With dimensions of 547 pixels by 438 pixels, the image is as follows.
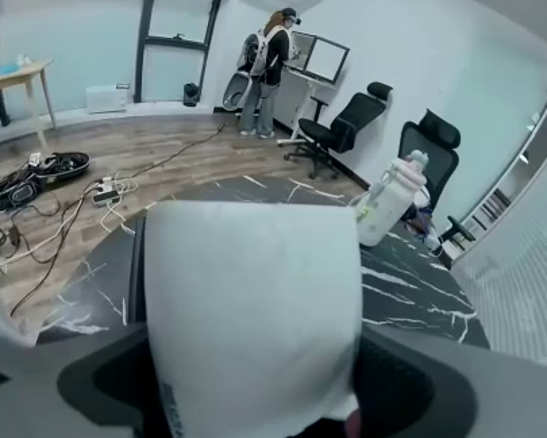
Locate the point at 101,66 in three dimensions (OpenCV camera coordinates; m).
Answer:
(-2.090, -1.956, 1.685)

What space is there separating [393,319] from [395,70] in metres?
2.696

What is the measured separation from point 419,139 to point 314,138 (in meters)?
1.086

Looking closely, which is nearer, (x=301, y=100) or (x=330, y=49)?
(x=330, y=49)

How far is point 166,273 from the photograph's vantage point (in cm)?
5.7

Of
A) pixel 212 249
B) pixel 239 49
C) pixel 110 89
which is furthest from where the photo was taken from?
pixel 239 49

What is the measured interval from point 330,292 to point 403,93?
107.68 inches

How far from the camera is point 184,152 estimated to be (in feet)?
6.087

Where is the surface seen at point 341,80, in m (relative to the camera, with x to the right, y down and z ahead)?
(0.907, -1.795, 2.336)

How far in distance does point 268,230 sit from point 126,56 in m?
3.319

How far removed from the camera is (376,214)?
1.149ft

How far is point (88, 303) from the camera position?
0.158 meters

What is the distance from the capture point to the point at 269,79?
2183 mm

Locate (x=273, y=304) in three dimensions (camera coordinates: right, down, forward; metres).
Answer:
(0.000, 0.027, 0.061)

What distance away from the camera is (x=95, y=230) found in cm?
92.5

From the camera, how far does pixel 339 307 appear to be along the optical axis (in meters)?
0.064

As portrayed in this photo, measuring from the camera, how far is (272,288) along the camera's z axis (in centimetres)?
6.1

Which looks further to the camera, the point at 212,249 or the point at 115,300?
the point at 115,300

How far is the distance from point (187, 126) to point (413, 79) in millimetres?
2720

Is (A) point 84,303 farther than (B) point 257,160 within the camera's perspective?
No

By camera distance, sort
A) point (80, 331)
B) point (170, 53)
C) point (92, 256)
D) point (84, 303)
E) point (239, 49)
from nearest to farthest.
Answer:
point (80, 331), point (84, 303), point (92, 256), point (170, 53), point (239, 49)

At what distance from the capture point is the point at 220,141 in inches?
89.68

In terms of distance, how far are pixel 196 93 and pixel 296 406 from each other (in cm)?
349.9
